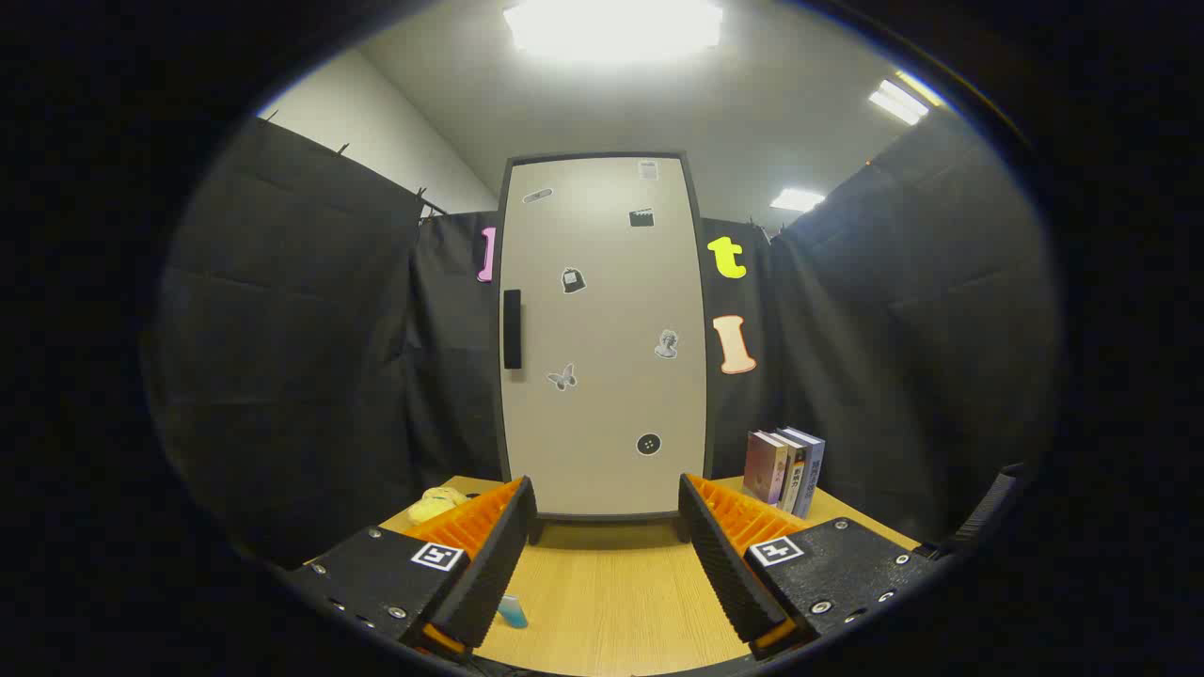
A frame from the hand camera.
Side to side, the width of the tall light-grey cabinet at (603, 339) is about 34 cm.
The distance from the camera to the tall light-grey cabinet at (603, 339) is 50 cm.
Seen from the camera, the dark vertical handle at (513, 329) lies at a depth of 47 cm.
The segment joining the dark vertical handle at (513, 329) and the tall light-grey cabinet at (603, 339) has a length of 15 cm.
